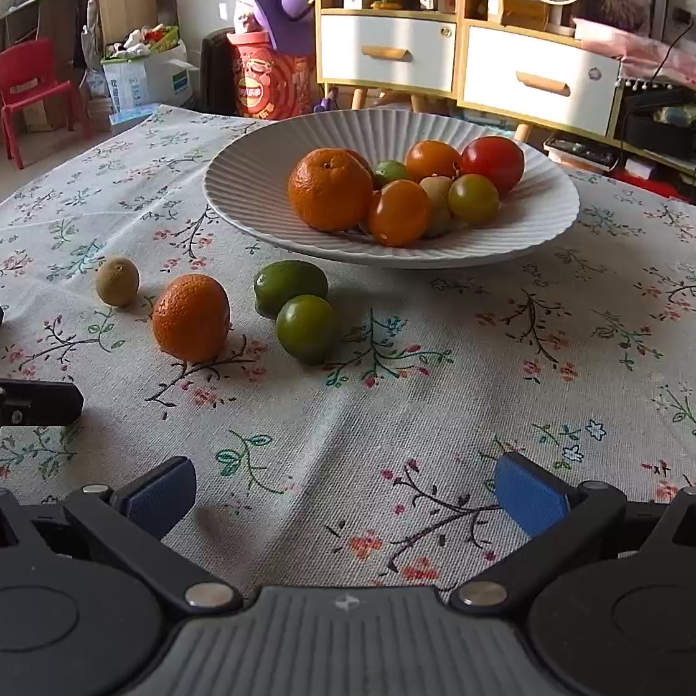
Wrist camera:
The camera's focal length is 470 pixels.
The move from the yellow-orange tomato located at (398, 219) to the red tomato located at (495, 157) in camera left/right, up/down and forward/back is 0.06 m right, 0.05 m up and 0.02 m forward.
Compared with the red tomato located at (495, 157), the green fruit located at (281, 281) sits to the left in the photo.
To reach the white ribbed bowl located at (246, 177), the yellow-orange tomato located at (398, 219) would have to move horizontally in the image, toward the left.
